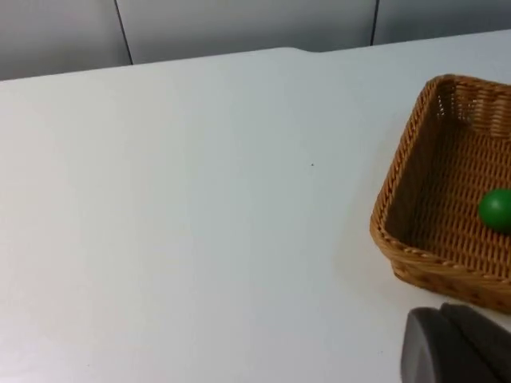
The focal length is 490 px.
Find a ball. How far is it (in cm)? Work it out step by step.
Position in the image: (497, 209)
Edges: (494, 189), (494, 230)
Size in pixels = 230 - 189 = 41 px
Real size ≈ 4.0 cm
Depth = focal length · real size / size in pixels = 490 · 4.0 / 41 = 47.8 cm
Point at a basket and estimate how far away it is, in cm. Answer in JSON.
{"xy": [435, 267], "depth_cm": 39.6}
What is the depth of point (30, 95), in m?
0.697
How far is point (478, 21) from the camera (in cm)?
82.0
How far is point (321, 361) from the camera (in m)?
0.416
